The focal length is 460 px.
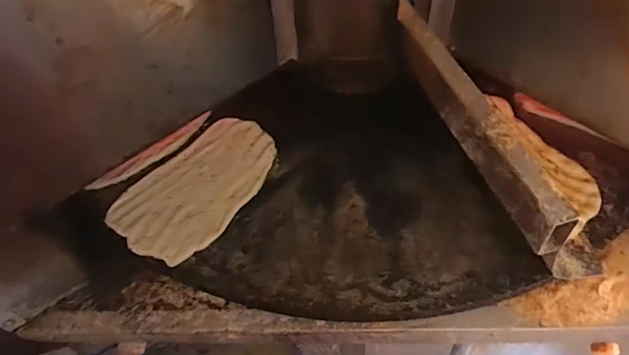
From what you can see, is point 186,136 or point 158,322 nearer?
point 158,322

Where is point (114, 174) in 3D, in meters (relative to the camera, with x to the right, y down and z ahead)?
(-0.277, -0.004, 0.630)

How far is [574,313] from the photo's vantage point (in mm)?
594

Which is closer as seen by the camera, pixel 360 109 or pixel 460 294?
pixel 460 294

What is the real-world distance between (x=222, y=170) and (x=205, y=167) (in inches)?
1.03

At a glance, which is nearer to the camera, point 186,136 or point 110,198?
point 110,198

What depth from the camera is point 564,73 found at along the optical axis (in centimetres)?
58.2

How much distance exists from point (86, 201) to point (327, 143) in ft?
1.13

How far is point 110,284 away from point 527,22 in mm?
660

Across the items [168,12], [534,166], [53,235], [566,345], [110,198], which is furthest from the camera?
[566,345]

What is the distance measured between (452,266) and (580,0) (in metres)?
0.34

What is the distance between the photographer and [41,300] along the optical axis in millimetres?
615

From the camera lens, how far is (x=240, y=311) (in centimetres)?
62.3

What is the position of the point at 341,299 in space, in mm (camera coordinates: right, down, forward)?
(34, 154, 571)

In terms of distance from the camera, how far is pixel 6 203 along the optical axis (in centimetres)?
46.9

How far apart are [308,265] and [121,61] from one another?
1.089 ft

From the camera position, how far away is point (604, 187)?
64.0 cm

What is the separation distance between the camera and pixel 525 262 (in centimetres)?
57.5

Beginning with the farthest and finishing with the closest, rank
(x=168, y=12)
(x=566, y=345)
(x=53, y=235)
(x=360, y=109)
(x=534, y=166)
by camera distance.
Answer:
(x=566, y=345)
(x=360, y=109)
(x=53, y=235)
(x=168, y=12)
(x=534, y=166)

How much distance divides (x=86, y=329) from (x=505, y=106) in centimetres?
68.3

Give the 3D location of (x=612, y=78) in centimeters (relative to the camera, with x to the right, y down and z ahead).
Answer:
(35.2, -11.6, 54.4)

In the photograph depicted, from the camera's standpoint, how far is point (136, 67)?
0.54m

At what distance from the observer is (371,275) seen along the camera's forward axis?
1.907ft
